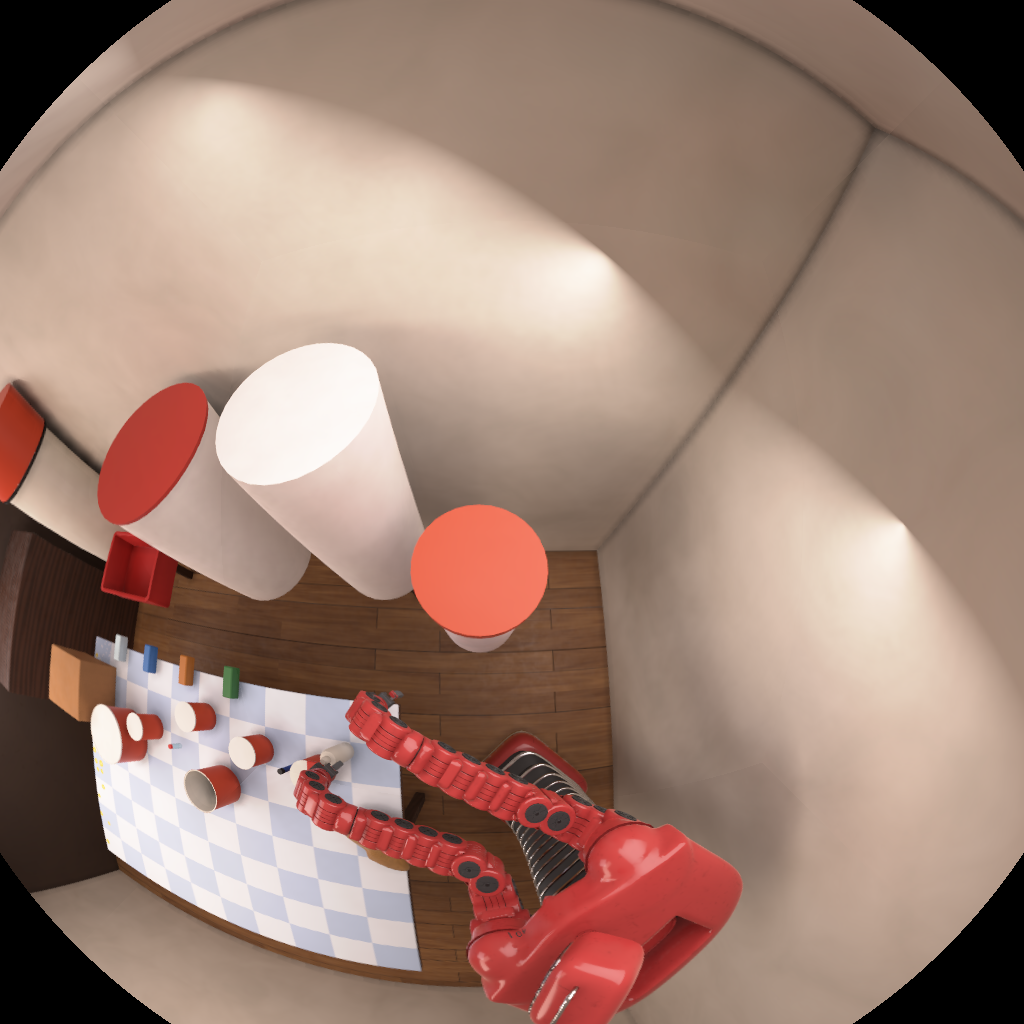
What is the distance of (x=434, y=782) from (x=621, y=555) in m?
1.494

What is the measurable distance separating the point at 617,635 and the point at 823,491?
1.435m

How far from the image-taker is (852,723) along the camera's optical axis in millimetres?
434

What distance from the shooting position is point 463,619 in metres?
0.691

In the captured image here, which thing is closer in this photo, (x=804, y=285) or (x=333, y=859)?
(x=804, y=285)

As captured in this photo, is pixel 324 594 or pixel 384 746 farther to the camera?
pixel 324 594

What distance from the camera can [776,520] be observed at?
0.768 meters

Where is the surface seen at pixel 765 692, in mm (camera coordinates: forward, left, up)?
(732, -665, -473)

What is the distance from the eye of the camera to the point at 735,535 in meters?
0.942

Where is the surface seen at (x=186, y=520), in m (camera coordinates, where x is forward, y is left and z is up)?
(0.690, 0.831, -0.022)

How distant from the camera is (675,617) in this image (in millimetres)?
1270

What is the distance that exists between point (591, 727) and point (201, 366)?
93.03 inches

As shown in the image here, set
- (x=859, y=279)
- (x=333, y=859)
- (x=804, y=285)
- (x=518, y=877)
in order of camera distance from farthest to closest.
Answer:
(x=518, y=877), (x=333, y=859), (x=804, y=285), (x=859, y=279)

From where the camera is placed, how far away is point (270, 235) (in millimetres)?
494

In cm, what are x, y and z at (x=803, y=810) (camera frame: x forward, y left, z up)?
(46.9, -68.6, -70.2)

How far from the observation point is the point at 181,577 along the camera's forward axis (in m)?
1.889

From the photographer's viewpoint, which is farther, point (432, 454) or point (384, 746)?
point (432, 454)

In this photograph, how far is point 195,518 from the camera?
71.5cm

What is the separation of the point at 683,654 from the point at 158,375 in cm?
203.6

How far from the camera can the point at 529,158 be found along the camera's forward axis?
435 mm

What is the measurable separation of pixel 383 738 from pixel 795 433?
111.5 cm

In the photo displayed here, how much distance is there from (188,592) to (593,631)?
2.748m

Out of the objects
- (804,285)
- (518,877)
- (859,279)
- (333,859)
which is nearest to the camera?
(859,279)
